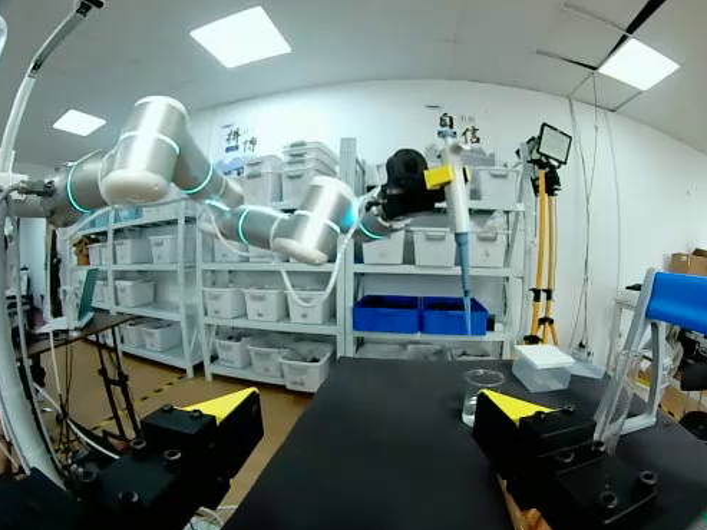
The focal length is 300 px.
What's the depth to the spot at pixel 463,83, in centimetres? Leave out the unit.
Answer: 224.9
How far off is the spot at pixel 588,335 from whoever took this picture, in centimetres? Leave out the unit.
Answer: 209.1
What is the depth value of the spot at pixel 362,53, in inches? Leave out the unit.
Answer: 79.4
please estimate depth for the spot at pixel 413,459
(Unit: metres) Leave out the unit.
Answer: 0.344
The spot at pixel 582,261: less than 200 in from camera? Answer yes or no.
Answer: yes
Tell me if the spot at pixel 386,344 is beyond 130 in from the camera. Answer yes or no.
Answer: no
